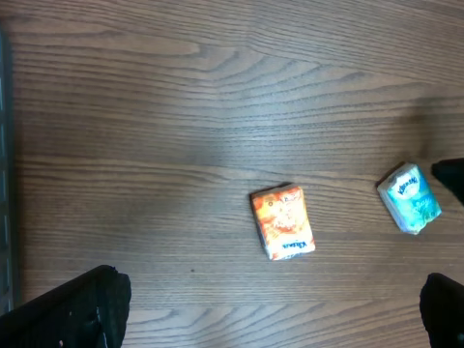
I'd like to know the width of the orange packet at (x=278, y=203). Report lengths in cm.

5.2 cm

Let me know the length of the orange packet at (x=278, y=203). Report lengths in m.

0.077 m

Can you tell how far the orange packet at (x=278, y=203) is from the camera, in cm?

32.5 cm

